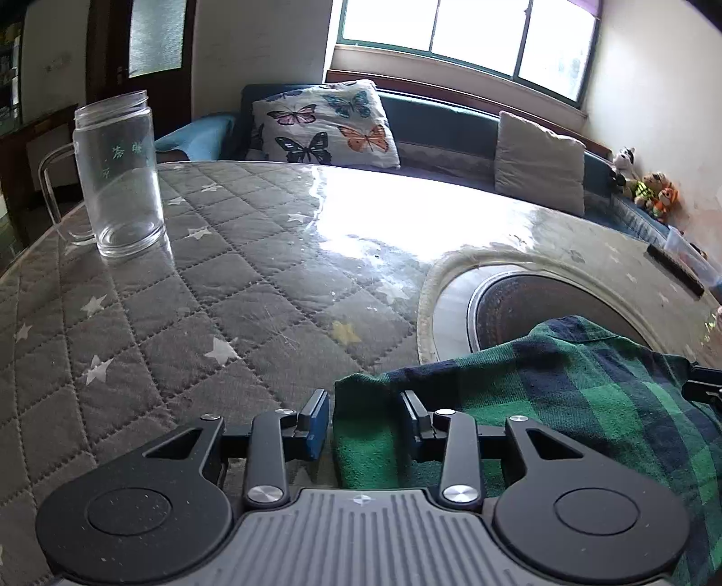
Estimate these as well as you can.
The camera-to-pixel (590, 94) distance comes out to 1.809 m.
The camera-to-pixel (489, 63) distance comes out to 1.875 m.
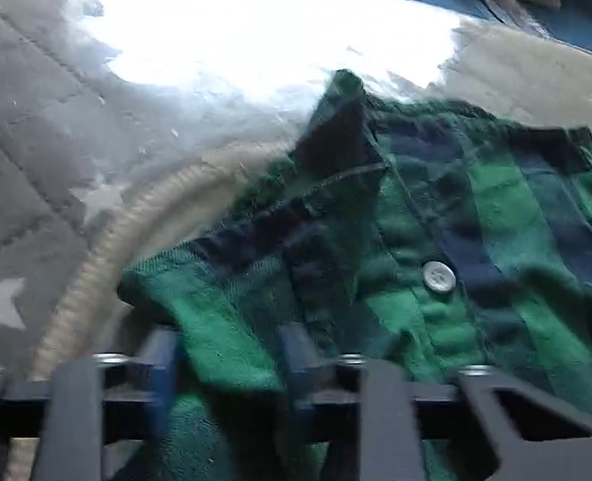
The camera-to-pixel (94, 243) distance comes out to 0.188 m.
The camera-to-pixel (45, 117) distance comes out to 0.219 m.
